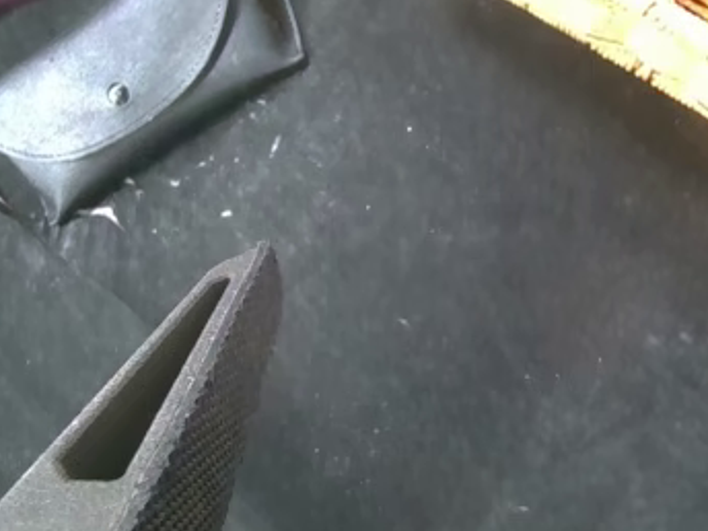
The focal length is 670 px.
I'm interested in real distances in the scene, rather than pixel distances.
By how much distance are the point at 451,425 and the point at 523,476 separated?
0.038m

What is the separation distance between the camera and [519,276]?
0.917ft

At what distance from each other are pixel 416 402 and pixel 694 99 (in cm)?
17.0

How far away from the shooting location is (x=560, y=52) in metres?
0.282

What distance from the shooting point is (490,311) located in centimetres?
28.4

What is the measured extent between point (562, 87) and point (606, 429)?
0.145 m

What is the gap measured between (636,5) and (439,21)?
0.379ft

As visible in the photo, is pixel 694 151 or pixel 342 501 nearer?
pixel 694 151

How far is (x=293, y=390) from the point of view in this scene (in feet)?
1.050

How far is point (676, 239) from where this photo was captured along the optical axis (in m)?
0.253

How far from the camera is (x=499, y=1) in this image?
11.63 inches

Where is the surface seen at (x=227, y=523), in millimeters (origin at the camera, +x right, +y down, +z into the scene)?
(-60, 124, 328)

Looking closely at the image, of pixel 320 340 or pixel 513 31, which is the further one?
pixel 320 340

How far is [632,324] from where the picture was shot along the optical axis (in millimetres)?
257

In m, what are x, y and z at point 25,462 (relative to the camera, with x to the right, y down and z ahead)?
(-0.172, 0.105, 0.382)

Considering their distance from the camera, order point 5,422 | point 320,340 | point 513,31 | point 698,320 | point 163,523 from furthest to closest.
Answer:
point 5,422
point 320,340
point 513,31
point 698,320
point 163,523

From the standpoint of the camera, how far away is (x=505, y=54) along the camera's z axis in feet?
0.958

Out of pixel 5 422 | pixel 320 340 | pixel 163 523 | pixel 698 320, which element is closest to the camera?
pixel 163 523

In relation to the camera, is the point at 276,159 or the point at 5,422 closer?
the point at 276,159

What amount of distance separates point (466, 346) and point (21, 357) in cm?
24.6

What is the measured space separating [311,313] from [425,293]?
0.185 feet

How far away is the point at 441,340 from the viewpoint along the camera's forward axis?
29.2cm

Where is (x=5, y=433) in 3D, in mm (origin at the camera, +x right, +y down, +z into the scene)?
(-185, 91, 389)
